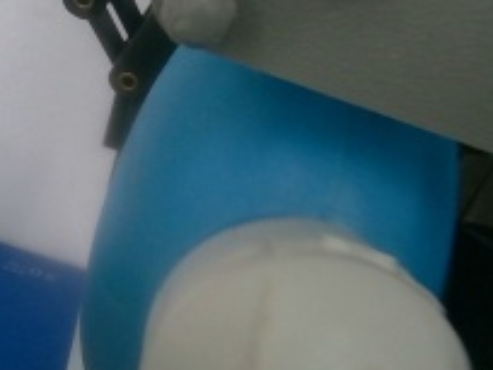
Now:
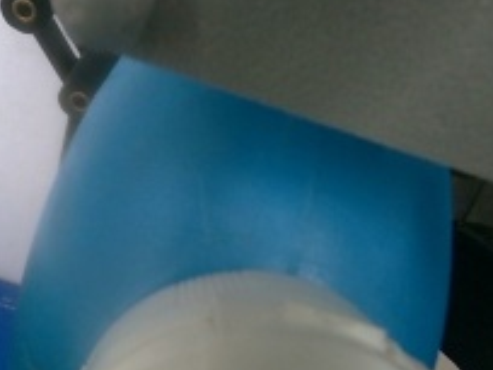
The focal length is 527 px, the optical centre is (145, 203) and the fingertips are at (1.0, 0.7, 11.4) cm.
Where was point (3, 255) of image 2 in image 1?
[11, 219]
